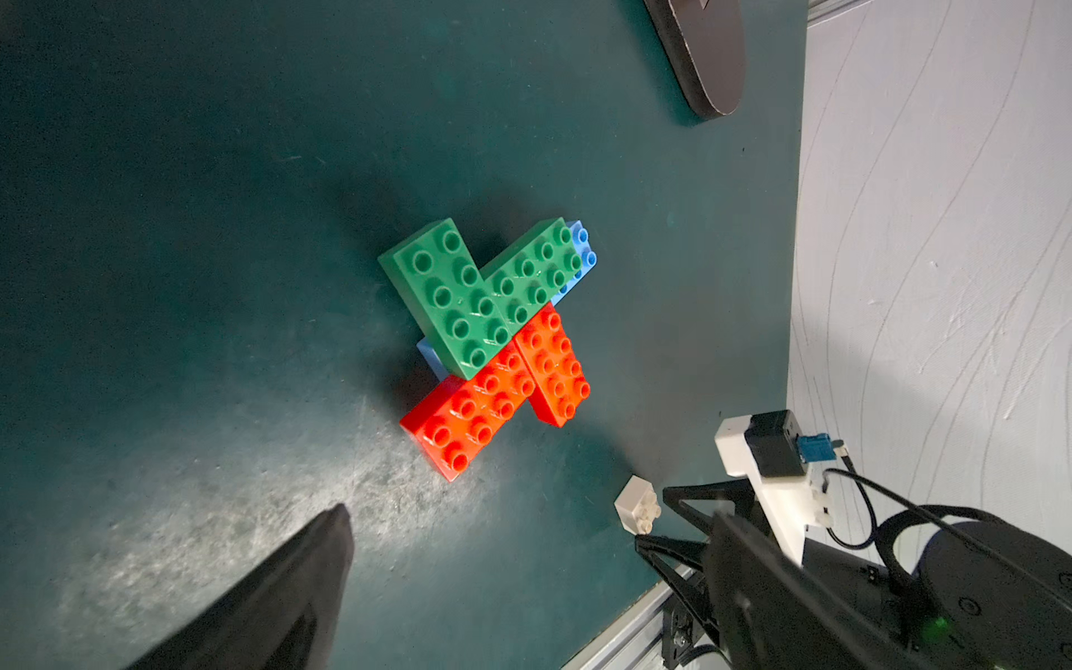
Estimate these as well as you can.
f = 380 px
Please work out how wide the green brick seen at (x=437, y=280) is. Report lengths in m. Just the number.
0.034
How long is the green brick seen at (x=437, y=280) physically? Report lengths in m. Just the number.
0.060
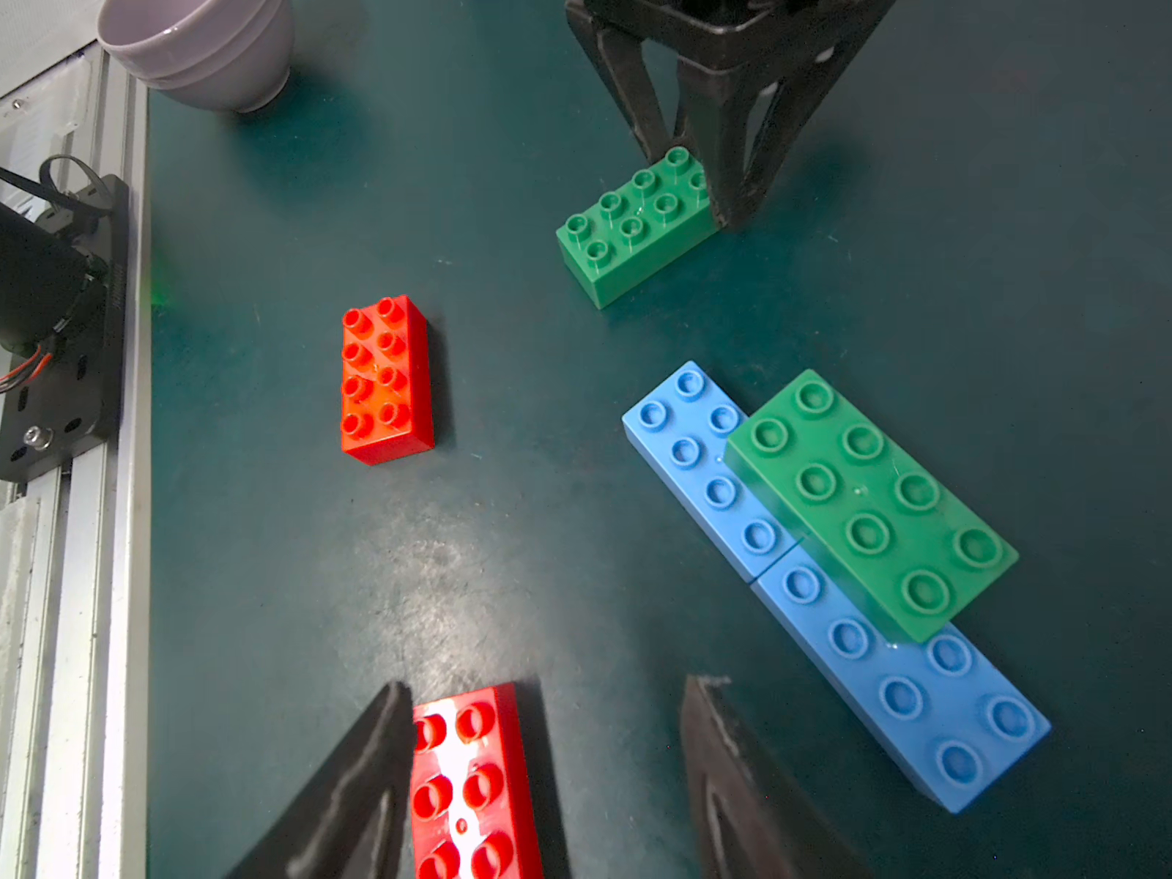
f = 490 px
Please work out how wide the green lego brick seen at (x=911, y=554) is. Report lengths in m. Just the number.
0.035
